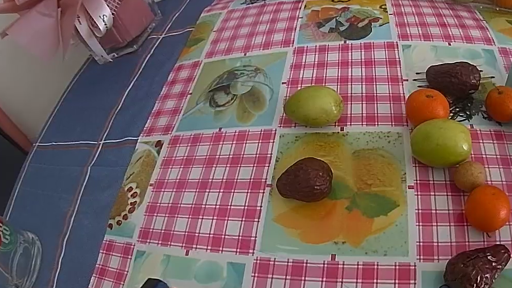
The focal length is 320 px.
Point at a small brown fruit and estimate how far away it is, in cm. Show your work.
Pixel: (307, 180)
Endpoints: (281, 173), (331, 184)
Size in pixels = sqrt((331 - 281)^2 + (184 - 173)^2) = 51 px
Actual size ≈ 4.0 cm
Distance = focal length * actual size / size in pixels = 320 * 4.0 / 51 = 25.1 cm
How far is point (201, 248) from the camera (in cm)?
25.1
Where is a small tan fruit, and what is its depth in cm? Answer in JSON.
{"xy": [470, 173], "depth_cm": 21.1}
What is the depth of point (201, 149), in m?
0.303
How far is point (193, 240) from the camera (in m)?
0.256
